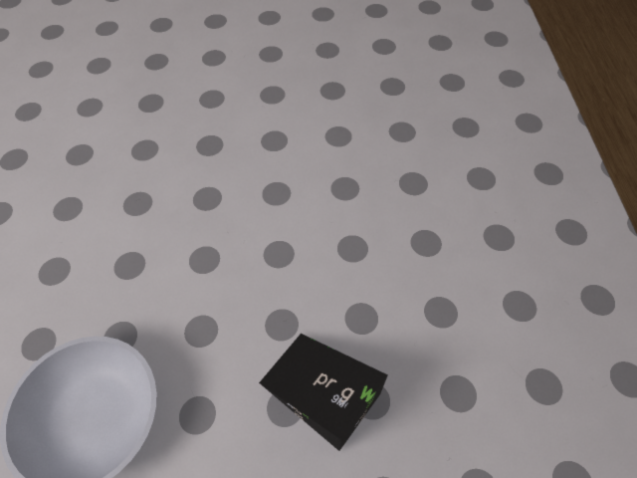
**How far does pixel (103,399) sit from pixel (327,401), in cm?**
About 13.9 cm

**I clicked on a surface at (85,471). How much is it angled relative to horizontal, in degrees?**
About 42°

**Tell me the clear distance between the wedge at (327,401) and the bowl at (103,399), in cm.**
About 6.0 cm

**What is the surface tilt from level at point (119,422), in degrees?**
About 0°

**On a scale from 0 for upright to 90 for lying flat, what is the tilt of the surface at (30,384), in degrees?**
About 26°

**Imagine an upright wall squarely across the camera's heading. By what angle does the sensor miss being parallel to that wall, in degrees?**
About 60°

